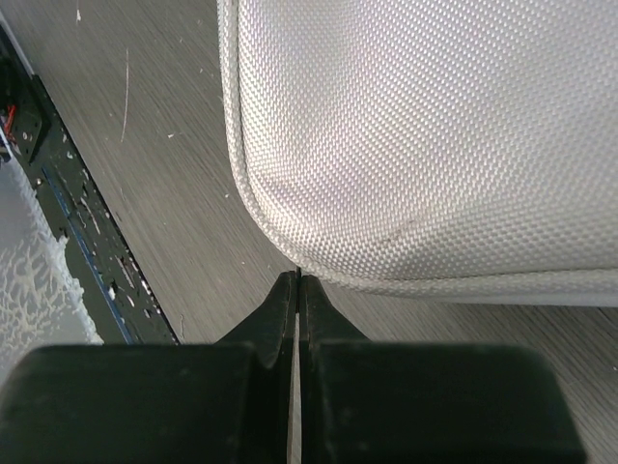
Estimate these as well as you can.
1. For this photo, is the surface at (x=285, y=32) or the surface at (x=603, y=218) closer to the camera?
The surface at (x=603, y=218)
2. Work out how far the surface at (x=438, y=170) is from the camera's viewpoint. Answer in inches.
4.8 in
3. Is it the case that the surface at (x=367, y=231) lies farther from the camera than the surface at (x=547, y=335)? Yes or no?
No
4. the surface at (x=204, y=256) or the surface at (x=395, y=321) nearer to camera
The surface at (x=395, y=321)
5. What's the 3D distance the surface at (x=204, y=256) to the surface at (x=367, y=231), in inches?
7.7 in
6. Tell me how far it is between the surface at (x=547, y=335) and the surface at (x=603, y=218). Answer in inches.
3.4 in
